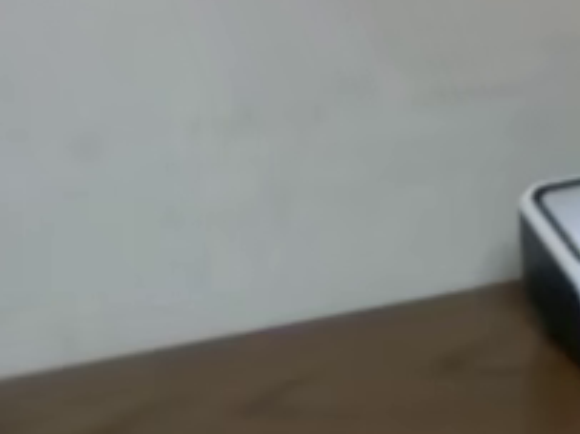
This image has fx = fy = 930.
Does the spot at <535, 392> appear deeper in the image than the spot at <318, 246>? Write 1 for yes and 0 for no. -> 0
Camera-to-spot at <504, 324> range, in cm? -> 60.1
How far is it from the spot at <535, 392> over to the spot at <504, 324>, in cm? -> 9.3
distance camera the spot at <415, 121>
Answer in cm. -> 62.6
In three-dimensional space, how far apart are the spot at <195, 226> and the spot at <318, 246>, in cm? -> 8.0
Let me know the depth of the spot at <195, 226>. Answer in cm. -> 63.2
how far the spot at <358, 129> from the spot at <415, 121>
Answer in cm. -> 3.9
